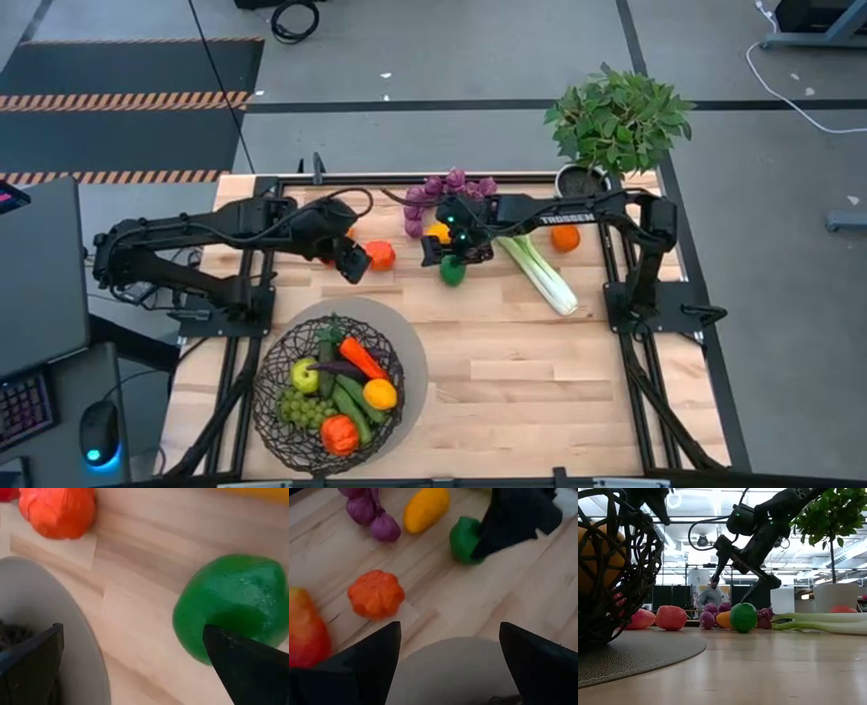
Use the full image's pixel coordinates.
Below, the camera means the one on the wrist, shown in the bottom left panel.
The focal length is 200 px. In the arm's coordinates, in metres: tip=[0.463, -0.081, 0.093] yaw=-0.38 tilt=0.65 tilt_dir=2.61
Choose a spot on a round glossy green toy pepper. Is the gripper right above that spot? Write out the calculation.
Round glossy green toy pepper: pixel (237, 606)
Where the gripper would land: (188, 597)
Offset right in the picture ≈ 0.044 m
Offset up in the picture ≈ 0.016 m, ignoring height (the point only appears below the landing spot because of the viewpoint)
Picture right, in the arm's axes = (cos(yaw), sin(yaw)) = (cos(-0.38), sin(-0.38)) = (0.929, -0.371)
Picture up, in the arm's axes = (-sin(yaw), cos(yaw)) = (0.371, 0.929)
Move = offset right × picture right + offset up × picture up = 0.044 × (0.929, -0.371) + 0.016 × (0.371, 0.929) = (0.047, -0.001) m
New position = tip + move = (0.463, -0.081) + (0.047, -0.001) = (0.510, -0.082) m
Distance to move = √(0.047² + (-0.001)²) = 0.047 m
Lined up (within 0.02 m)? 0.047 ≥ 0.02, so no
